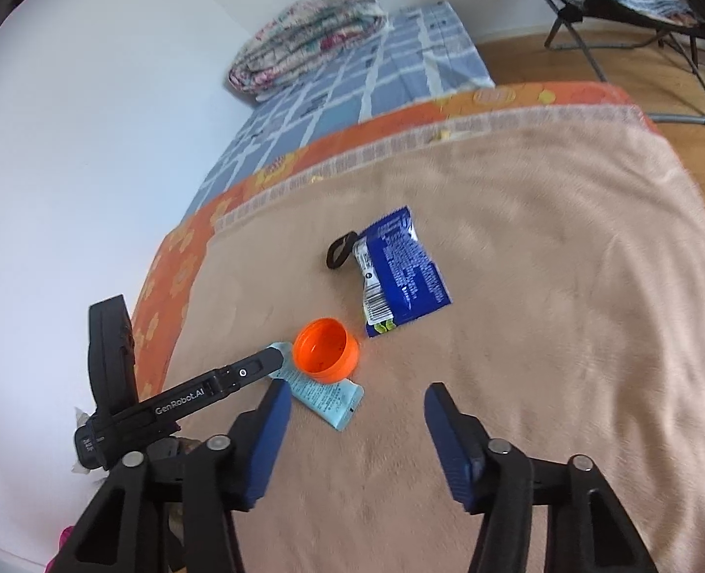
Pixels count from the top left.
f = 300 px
Q1. Point <307, 530> vs point <419, 98>, which is nearer the lens?
A) point <307, 530> B) point <419, 98>
A1. A

Q2. Measure the straight-line distance from point <331, 467> to point <442, 394>.
A) 21.3 cm B) 14.0 cm
A2. B

Q3. Would you say point <442, 394> or point <156, 405> is farther from the camera?
A) point <442, 394> B) point <156, 405>
A3. B

Q4. Which is farther from the spot the photo was taken from, point <214, 399> or point <331, 467>?
A) point <331, 467> B) point <214, 399>
A4. A

Q5. Tell me the distance from the viewpoint to point <370, 487>.
A) 4.7 cm B) 32.4 cm C) 17.0 cm D) 9.0 cm
A5. C

